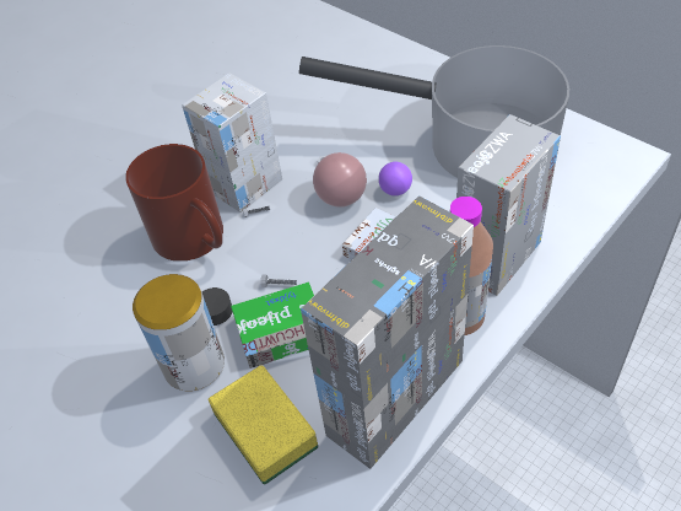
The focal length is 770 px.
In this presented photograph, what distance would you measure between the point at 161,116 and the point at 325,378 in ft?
1.94

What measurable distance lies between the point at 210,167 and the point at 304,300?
22.3cm

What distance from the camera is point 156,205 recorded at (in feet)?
2.83

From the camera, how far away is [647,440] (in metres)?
1.61

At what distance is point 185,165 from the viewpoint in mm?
931

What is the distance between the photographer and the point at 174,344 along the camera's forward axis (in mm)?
747

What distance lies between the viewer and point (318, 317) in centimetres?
59.8

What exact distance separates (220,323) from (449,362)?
26.3 centimetres

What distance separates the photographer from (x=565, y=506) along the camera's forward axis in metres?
1.53

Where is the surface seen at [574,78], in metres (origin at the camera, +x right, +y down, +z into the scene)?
(0.368, -0.278, 1.200)

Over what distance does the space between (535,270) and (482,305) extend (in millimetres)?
113

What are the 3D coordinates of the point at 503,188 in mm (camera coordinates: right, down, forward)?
(158, -65, 741)

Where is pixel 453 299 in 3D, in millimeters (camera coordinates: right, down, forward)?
(103, 40, 697)

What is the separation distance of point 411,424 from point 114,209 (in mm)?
483

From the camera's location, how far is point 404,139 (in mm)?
1045

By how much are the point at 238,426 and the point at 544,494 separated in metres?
1.00

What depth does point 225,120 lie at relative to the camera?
876mm

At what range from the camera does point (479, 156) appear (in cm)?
77.1
